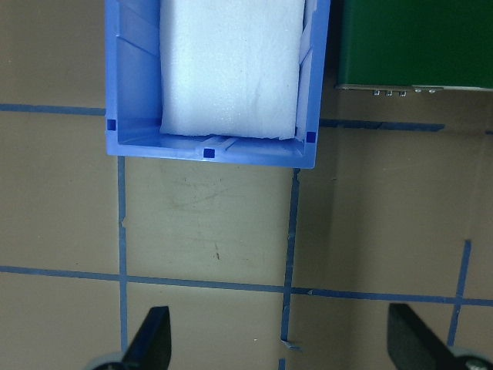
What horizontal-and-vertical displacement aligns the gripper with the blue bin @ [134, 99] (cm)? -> Left by 13.3 cm, then up by 12.3 cm
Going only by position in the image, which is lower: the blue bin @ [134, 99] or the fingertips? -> The fingertips
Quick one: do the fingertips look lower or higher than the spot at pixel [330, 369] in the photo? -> Higher
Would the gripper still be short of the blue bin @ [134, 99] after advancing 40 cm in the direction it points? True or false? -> False
